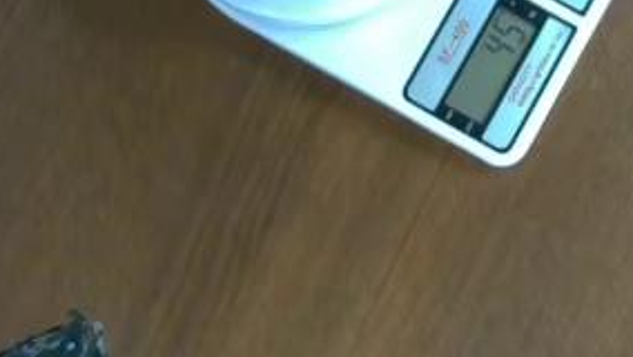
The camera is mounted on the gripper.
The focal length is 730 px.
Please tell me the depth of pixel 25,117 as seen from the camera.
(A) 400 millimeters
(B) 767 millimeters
A
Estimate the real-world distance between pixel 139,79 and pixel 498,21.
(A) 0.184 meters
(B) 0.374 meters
A
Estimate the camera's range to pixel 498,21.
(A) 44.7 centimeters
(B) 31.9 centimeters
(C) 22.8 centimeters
B
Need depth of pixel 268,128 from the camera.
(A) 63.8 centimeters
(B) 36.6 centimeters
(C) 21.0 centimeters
B
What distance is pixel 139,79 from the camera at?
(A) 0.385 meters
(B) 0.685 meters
A
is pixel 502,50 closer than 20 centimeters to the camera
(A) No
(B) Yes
A
